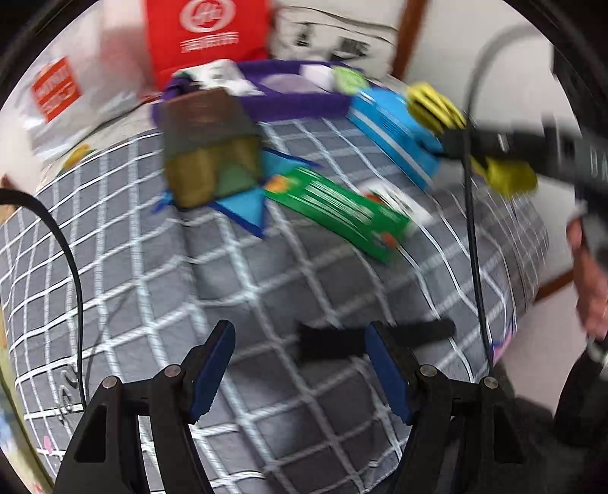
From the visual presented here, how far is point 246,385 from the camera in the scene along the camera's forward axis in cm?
12.6

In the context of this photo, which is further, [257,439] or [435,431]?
[257,439]

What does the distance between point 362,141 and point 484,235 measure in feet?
0.627

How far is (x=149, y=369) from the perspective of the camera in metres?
0.122

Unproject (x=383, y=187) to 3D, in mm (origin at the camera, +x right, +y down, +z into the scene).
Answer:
(85, -78, 219)

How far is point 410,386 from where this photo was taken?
0.064m

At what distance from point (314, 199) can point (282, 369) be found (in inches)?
5.40

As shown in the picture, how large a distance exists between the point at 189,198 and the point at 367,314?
0.168m

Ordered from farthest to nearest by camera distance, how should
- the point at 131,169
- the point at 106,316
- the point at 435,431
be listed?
the point at 131,169
the point at 106,316
the point at 435,431

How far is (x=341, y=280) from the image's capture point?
0.170 metres

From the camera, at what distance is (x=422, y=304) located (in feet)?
0.562

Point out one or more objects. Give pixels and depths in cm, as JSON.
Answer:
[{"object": "green box", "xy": [338, 212], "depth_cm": 19.2}, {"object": "bedspread", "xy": [265, 285], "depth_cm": 16.2}, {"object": "pouch", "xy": [394, 132], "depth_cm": 22.4}]

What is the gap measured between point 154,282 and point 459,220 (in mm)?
308

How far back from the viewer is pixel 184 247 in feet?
0.527

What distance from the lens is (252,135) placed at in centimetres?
15.1

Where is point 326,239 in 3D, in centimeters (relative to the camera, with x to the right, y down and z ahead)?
(2.1, -2.0, 18.3)

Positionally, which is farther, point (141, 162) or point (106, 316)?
point (141, 162)

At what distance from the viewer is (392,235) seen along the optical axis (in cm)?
18.9
